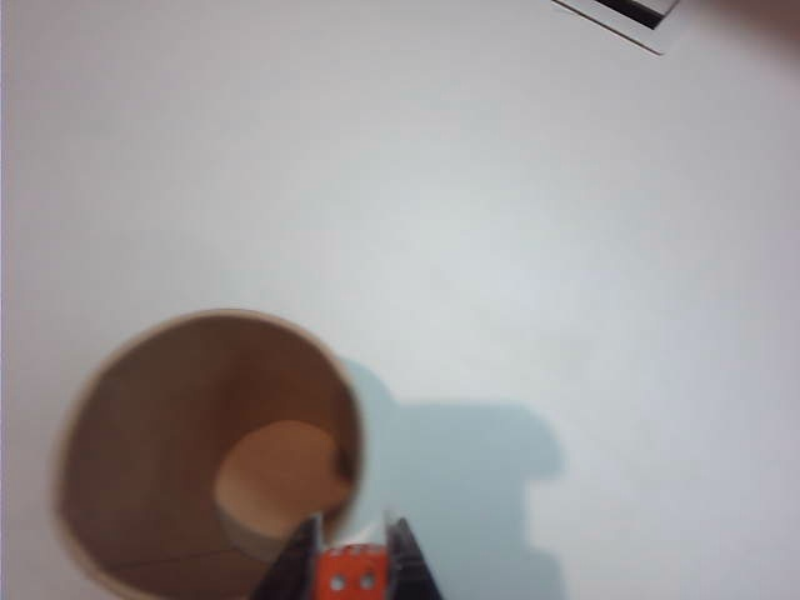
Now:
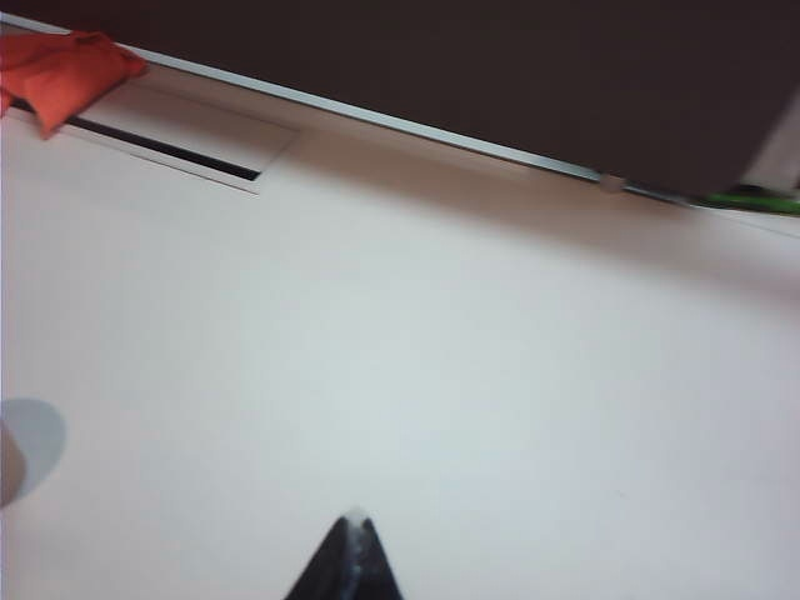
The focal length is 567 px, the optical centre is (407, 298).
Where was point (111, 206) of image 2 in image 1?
[441, 32]
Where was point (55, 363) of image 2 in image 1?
[377, 293]
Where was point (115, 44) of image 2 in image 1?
out of view
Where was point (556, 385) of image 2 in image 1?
out of view
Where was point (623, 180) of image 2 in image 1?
out of view
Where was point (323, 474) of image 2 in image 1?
out of view
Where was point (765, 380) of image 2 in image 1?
out of view
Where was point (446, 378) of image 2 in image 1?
out of view
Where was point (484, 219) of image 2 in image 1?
out of view
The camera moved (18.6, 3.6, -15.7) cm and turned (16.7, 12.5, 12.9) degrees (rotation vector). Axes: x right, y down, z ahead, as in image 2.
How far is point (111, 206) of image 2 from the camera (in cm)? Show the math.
Match in image 1: (441, 32)
Lens distortion: small
With the camera's turn undone = (441, 32) rotated by (-16.7, -12.5, -12.9) degrees = (280, 223)
Parallax in x = 280 − 111 = 169 px
Pixels from centre = 280 − 407 = -127 px
Depth = (focal length × move right − pixels from centre × move ahead) / parallax = (567 × 18.6 − (-127) × (-15.7)) / 169 = (10546.2 − 1993.9) / 169 = 8552.3 / 169 = 50.6 cm
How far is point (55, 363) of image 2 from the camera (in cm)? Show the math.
Match in image 1: (377, 293)
Lens distortion: small
With the camera's turn undone = (377, 293) rotated by (-16.7, -12.5, -12.9) degrees = (265, 487)
Parallax in x = 265 − 55 = 210 px
Pixels from centre = 265 − 407 = -142 px
Depth = (focal length × move right − pixels from centre × move ahead) / parallax = (567 × 18.6 − (-142) × (-15.7)) / 210 = (10546.2 − 2229.4) / 210 = 8316.8 / 210 = 39.6 cm
